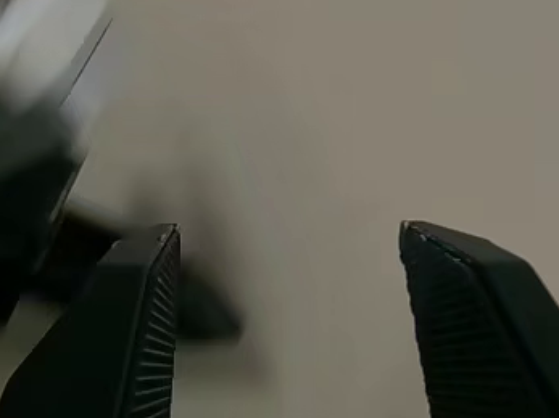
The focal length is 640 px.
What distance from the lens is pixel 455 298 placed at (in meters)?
0.08

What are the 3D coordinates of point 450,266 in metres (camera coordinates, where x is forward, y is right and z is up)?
(0.084, 0.022, -0.007)

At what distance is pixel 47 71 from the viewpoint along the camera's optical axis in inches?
5.73

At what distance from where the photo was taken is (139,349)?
0.07 meters

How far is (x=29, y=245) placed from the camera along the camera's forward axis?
0.615 feet

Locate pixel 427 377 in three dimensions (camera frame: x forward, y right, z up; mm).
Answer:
(93, 21, -23)

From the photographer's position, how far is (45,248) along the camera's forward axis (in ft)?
0.65

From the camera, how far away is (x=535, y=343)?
0.07m

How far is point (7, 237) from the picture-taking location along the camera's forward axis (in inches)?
7.26

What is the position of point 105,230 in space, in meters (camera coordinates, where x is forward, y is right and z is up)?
(0.235, -0.065, -0.008)

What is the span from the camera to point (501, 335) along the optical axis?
2.84 inches

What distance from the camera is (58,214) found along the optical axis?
8.03 inches
